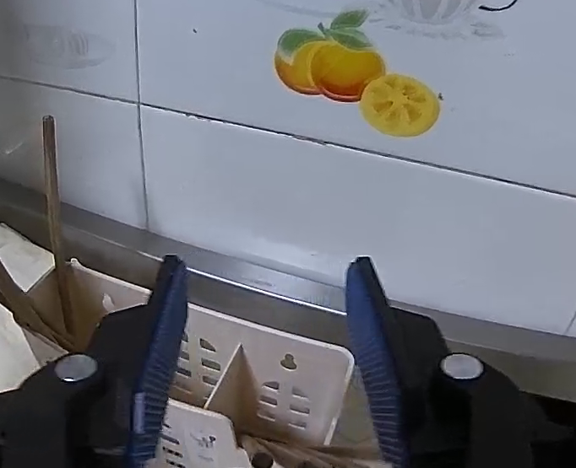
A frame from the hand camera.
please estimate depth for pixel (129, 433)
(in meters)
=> Looks like 0.075 m.
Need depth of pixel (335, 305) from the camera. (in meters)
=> The depth is 0.360 m.
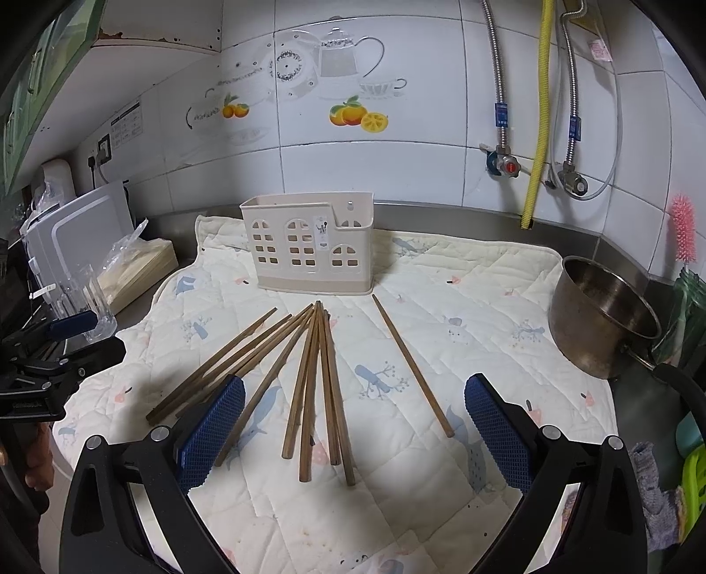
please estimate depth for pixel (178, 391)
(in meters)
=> Looks like 0.253 m.
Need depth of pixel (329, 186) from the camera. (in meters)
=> The depth is 0.462 m.
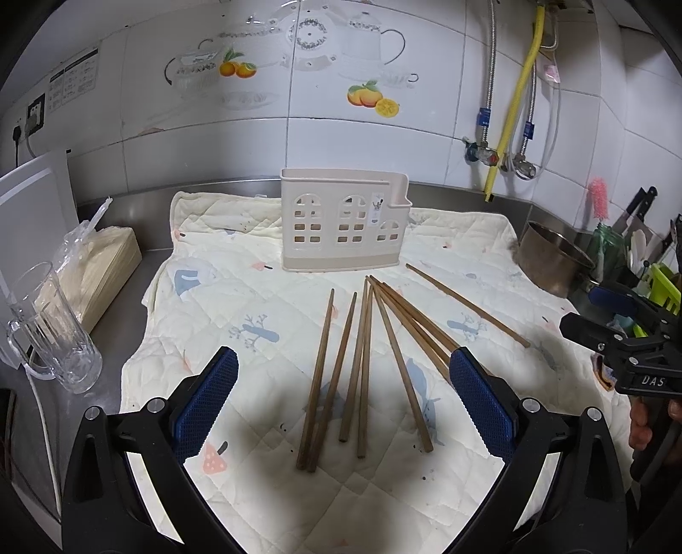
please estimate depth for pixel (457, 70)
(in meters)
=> Looks like 0.368 m.
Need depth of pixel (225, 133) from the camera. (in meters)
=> The depth is 0.371 m.
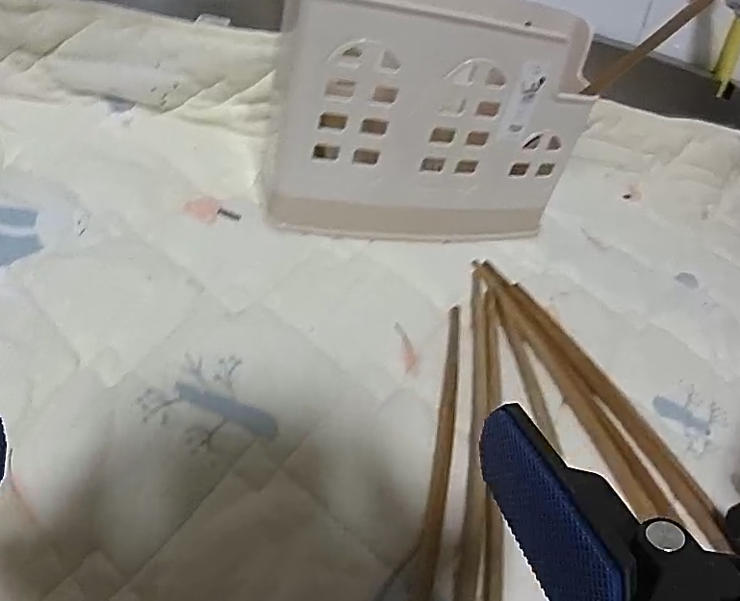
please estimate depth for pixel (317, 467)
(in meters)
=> Looks like 0.234 m.
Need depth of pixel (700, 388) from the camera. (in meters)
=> The depth is 0.327 m.
